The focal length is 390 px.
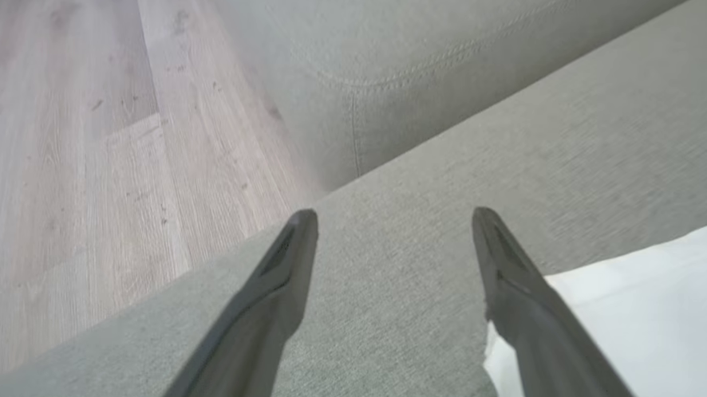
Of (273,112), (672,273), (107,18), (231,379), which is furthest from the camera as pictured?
(107,18)

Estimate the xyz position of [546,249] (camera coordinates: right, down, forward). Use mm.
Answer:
(95, 25, 184)

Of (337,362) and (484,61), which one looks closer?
(337,362)

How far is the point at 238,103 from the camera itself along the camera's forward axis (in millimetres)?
902

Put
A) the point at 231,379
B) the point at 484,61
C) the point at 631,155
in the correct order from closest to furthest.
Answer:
the point at 231,379, the point at 631,155, the point at 484,61

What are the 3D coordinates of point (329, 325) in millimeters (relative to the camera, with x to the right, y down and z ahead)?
(-12, 62, 194)

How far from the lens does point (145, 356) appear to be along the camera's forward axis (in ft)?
0.720

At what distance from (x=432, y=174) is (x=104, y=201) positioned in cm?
80.0

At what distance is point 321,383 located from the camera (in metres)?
0.178

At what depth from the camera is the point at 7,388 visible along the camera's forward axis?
0.241 meters

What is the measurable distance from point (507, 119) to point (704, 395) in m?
0.183

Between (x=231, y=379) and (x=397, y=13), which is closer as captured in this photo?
(x=231, y=379)

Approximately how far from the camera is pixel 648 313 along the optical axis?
15.1 cm

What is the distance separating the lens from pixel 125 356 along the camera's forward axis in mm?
225

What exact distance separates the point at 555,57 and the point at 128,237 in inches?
30.00

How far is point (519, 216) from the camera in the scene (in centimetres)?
19.9

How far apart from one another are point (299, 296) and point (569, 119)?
0.222 m

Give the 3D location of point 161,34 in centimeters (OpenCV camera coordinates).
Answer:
(-54.9, -47.3, 115.0)

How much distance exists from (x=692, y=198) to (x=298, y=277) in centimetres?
20.3

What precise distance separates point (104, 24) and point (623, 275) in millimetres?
1546

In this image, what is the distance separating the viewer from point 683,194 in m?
0.178

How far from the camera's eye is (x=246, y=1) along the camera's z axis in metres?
0.509

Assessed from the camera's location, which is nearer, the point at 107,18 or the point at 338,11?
the point at 338,11
